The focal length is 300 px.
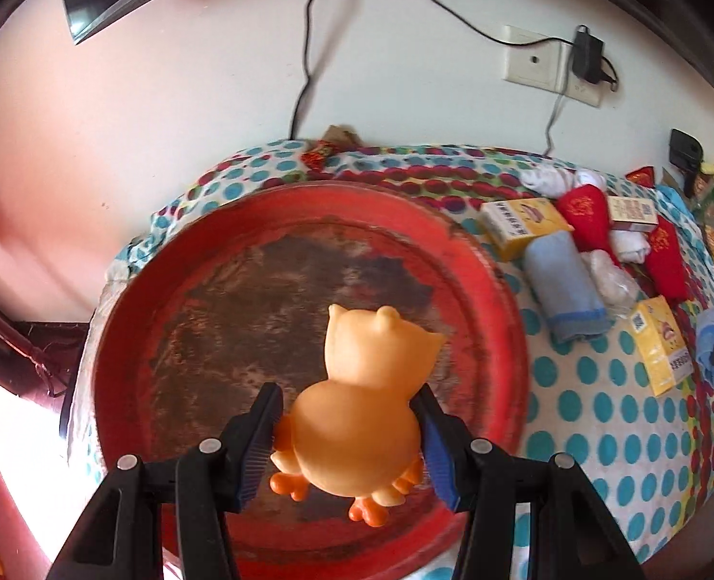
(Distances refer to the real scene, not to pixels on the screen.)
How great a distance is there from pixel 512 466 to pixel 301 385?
0.154 m

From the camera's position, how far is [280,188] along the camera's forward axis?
27.2 centimetres

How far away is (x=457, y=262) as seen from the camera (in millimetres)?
224

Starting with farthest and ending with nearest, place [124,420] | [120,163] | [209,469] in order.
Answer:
[120,163] → [124,420] → [209,469]

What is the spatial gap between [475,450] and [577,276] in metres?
0.195

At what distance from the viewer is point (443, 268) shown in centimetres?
23.9

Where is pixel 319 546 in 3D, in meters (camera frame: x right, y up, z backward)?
(-0.021, -0.150, -0.124)

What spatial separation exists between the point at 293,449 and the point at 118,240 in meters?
0.714

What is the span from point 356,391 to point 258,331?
5.72 inches

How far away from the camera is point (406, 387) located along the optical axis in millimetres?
100

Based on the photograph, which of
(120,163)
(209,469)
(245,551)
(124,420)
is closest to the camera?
(209,469)

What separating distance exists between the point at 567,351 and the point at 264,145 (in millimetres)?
428

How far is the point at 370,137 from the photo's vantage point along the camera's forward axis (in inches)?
15.00

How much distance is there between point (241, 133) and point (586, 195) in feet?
1.475

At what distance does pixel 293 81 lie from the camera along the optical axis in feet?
1.020

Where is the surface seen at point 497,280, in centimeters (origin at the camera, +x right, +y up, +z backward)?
(9.5, 0.7, -18.4)

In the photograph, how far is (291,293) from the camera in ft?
0.784

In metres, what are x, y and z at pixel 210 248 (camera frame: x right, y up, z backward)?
(-0.148, 0.044, -0.272)

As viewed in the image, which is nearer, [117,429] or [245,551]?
[245,551]

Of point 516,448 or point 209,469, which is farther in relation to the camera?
point 516,448

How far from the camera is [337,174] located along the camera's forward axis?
1.087 ft

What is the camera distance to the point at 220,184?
1.038 ft
